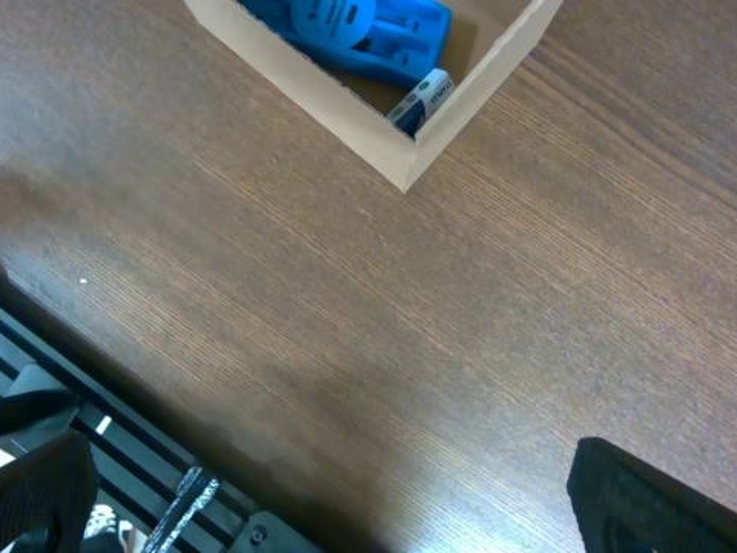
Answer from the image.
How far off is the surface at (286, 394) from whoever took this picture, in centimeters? ~32.6 cm
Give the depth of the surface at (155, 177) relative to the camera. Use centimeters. ~33.7 cm
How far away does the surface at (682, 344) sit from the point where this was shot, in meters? ~0.325 m
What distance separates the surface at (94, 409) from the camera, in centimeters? ~30.6 cm
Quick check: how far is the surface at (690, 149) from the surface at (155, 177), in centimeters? ~35.5 cm
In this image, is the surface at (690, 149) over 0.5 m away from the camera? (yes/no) no
